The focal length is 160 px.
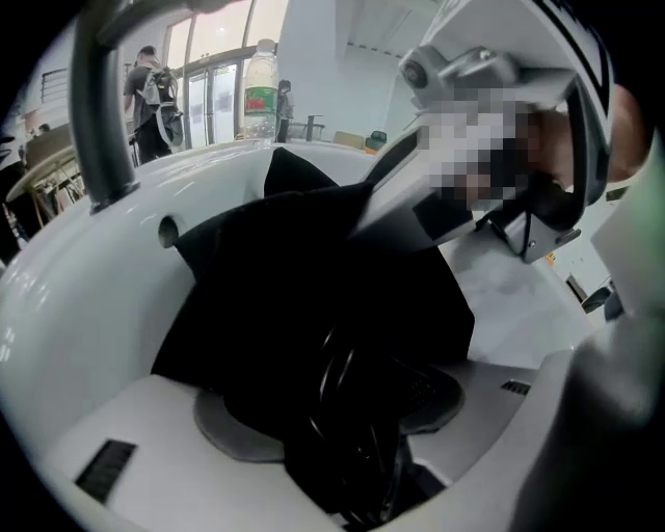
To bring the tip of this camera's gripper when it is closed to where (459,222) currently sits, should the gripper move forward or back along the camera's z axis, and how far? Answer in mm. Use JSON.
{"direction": "back", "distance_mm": 65}

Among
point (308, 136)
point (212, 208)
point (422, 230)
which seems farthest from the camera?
point (308, 136)

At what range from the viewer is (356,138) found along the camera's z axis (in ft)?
8.47

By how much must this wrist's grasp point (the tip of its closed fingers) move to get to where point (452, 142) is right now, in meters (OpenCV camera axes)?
(0.030, -0.092, -0.077)

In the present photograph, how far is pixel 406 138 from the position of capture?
0.07 m

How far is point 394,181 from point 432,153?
17mm

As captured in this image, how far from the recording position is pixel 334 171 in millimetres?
253

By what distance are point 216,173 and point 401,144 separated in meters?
0.15

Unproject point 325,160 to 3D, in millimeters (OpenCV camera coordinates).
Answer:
(-8, -194, 249)

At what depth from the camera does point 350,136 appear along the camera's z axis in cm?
255.0

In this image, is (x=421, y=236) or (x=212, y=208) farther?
(x=212, y=208)

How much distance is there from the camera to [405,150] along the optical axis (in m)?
0.07

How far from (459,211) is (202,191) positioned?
159 millimetres

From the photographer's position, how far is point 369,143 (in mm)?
2621

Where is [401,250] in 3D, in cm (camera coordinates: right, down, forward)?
(3.1, -0.8, 6.5)

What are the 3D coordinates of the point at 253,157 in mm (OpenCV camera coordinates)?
(-102, -148, 171)

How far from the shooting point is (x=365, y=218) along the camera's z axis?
5.9 centimetres

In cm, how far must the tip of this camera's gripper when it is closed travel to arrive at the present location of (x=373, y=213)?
9.2

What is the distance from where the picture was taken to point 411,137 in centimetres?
6.2

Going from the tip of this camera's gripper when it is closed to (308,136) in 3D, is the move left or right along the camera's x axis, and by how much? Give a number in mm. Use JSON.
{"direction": "left", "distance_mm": 156}

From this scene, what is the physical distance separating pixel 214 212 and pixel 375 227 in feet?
0.42

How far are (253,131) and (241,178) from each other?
0.638ft

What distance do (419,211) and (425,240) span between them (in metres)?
0.01

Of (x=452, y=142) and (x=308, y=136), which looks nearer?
(x=452, y=142)

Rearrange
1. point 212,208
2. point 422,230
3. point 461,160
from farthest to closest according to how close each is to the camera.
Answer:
point 212,208, point 422,230, point 461,160

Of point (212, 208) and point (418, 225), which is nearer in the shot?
point (418, 225)

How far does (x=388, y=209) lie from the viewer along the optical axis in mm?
49
